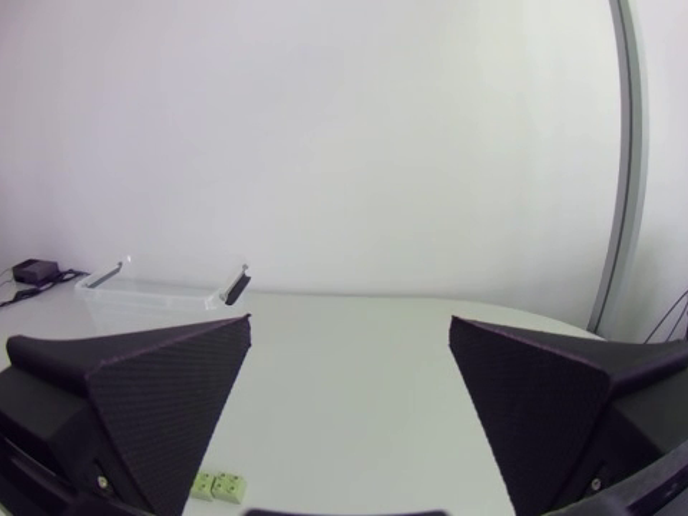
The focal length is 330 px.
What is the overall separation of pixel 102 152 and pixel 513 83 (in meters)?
1.155

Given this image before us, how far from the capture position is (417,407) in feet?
1.452

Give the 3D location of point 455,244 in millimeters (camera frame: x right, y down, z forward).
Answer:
(272, -32, 768)

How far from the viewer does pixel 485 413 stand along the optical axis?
0.078 meters

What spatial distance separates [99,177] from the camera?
0.779 metres

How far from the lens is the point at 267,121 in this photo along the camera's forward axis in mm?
701

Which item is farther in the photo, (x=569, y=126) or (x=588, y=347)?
(x=569, y=126)

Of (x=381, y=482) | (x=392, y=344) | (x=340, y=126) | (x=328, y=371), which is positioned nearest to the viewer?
(x=381, y=482)

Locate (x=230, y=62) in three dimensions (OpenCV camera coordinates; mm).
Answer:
(-282, -471, 655)

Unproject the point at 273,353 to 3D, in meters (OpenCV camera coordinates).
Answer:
(-0.132, 0.178, 0.581)

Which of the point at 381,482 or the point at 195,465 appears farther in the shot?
the point at 381,482

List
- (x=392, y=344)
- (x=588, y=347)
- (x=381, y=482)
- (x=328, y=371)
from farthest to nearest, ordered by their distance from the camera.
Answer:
(x=392, y=344) > (x=328, y=371) > (x=381, y=482) > (x=588, y=347)

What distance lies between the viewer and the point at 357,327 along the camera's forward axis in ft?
2.206

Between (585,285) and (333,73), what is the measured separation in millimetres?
908

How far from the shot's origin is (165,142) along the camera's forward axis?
28.82 inches

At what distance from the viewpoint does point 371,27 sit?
0.607 m

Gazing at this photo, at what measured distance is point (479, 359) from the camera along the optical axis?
84 millimetres

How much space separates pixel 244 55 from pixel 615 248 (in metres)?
0.958

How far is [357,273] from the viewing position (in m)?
0.811

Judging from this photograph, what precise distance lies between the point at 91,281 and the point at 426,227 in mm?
720

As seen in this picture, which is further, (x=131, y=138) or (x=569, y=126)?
(x=131, y=138)

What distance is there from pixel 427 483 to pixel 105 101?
1160 millimetres

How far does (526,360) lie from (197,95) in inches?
33.95
